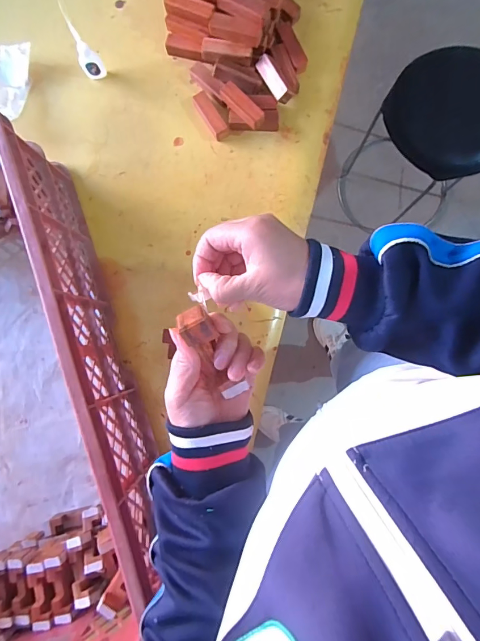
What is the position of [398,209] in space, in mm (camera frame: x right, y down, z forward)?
(531, -379, 1291)

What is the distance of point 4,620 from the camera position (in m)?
0.482

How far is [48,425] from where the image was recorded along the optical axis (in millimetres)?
568

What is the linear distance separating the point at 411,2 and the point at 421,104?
768mm

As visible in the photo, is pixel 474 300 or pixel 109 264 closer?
pixel 474 300

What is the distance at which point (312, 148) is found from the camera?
600 mm

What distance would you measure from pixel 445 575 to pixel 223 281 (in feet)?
0.674

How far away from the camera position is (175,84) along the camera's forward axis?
610 mm

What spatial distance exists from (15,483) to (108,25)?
29.59 inches

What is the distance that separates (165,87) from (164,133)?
7.9 cm

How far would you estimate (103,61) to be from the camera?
2.012 ft

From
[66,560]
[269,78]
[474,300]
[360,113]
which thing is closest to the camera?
[474,300]

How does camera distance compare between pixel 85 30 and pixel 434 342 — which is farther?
pixel 85 30

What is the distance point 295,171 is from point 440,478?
498mm

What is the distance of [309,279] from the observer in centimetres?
26.9

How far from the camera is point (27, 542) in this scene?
0.551m

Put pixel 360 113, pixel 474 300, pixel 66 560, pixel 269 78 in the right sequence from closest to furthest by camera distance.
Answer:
pixel 474 300, pixel 66 560, pixel 269 78, pixel 360 113

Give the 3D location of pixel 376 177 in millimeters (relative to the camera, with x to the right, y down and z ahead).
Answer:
(451, -477, 1264)

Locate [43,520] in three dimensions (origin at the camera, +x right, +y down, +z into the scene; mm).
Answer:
(-291, 292, 569)

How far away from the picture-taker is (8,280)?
0.590 m

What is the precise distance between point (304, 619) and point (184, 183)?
0.560 metres

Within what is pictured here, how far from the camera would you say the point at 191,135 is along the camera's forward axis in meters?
0.603

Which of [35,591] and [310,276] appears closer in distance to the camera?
[310,276]
